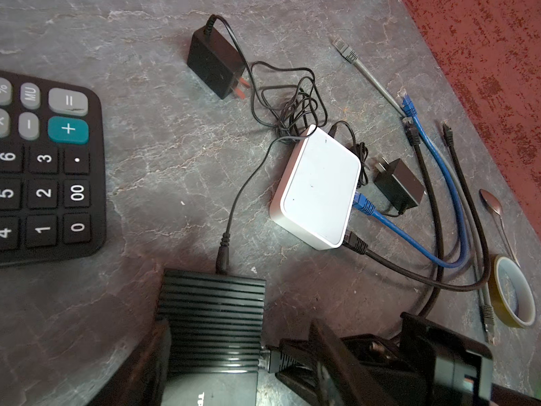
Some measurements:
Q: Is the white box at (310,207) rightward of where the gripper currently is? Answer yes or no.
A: Yes
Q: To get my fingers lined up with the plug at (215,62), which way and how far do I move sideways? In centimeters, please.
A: 2 centimetres left
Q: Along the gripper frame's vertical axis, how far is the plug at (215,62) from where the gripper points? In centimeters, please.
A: 10 centimetres up
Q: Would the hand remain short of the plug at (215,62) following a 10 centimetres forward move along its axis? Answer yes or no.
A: Yes
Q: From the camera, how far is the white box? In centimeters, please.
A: 21 centimetres
